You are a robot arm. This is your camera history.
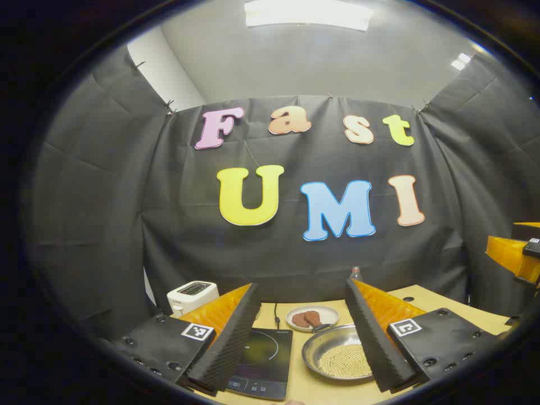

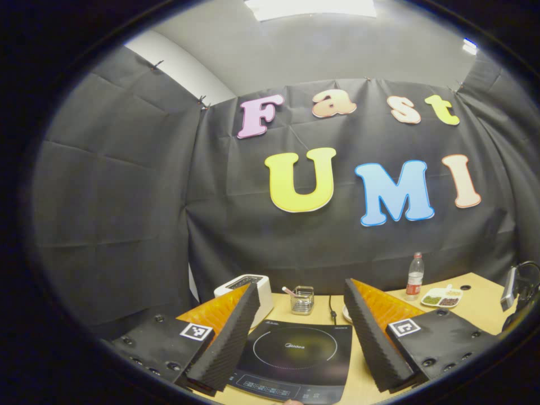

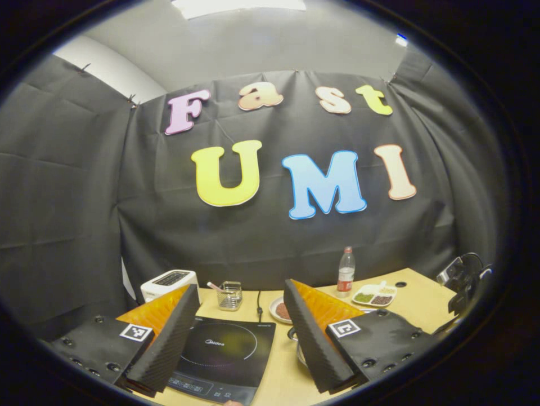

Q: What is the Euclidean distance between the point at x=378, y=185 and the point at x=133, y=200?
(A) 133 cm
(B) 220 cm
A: A
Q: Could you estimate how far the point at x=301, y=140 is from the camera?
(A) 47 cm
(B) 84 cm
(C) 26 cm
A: B
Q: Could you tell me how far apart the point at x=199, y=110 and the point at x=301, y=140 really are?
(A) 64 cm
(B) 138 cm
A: A
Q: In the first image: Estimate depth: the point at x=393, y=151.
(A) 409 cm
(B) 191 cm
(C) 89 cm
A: C
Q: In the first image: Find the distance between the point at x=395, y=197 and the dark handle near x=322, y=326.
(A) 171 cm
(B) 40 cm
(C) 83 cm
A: C
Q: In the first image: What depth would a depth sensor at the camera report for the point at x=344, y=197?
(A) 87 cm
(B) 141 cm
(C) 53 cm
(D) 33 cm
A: A
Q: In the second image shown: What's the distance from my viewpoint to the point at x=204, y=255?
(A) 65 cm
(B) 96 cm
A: B
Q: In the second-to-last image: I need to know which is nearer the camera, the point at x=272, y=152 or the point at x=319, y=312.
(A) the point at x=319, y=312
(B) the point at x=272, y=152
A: A
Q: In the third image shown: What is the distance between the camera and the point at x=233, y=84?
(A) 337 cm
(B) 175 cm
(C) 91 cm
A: C
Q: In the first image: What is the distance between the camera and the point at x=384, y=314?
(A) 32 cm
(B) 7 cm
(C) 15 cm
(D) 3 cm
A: B
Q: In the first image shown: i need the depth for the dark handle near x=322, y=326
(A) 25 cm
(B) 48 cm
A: B
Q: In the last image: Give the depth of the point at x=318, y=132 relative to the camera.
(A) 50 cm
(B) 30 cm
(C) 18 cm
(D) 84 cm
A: D
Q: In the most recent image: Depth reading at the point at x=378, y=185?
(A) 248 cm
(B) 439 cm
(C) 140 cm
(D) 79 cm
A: D
